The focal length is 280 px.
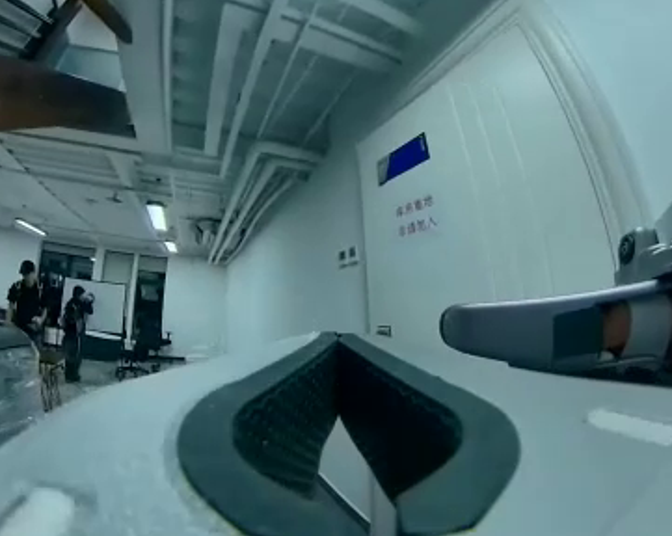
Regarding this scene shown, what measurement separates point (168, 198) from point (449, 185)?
2.862 m

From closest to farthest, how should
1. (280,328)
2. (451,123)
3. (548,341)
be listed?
(548,341), (451,123), (280,328)

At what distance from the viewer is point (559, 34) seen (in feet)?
1.476

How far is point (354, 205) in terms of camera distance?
55.04 inches

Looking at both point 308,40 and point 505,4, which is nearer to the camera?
point 505,4

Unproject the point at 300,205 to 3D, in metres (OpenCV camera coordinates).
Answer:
(-0.269, -0.466, 2.073)

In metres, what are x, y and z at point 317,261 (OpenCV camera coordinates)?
(-0.117, -0.039, 1.777)

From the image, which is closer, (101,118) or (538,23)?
(538,23)

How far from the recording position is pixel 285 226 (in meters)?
2.350

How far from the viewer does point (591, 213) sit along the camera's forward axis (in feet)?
1.614

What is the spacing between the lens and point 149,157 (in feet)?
5.821

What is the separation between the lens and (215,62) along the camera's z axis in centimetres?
95.7

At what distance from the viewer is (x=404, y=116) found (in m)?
0.988

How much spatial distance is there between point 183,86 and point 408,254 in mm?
1641

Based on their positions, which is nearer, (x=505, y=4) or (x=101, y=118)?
(x=505, y=4)

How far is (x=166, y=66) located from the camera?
3.152 feet

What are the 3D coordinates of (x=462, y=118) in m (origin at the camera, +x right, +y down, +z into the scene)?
(0.413, -0.460, 0.764)

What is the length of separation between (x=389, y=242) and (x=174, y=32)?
4.816 ft

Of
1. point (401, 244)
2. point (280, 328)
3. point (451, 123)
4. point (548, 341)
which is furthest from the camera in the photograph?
point (280, 328)

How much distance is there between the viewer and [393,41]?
101.6 cm

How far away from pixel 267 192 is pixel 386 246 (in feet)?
5.294

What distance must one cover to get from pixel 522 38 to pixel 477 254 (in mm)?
650

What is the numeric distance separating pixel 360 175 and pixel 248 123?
3.362 feet
